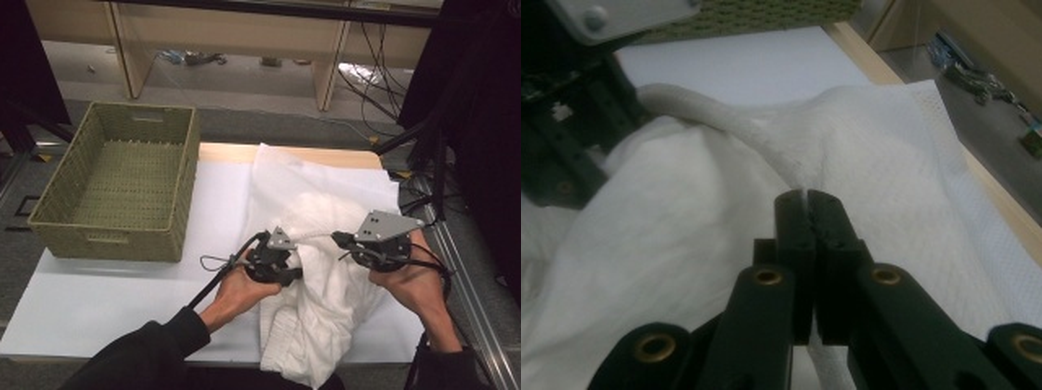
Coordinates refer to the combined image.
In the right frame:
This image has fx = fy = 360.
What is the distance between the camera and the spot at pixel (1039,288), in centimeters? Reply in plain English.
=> From the viewpoint of this photo, the spot at pixel (1039,288) is 37.4 centimeters away.
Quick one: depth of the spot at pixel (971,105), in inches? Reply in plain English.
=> The z-distance from the camera to the spot at pixel (971,105) is 81.9 inches.
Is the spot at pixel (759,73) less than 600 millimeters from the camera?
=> yes
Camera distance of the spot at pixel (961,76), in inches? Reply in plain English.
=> The spot at pixel (961,76) lies at roughly 82.8 inches from the camera.
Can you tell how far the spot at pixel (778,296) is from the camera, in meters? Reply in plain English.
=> From where the picture was taken, the spot at pixel (778,296) is about 0.064 meters away.
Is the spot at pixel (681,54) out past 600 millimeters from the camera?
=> no
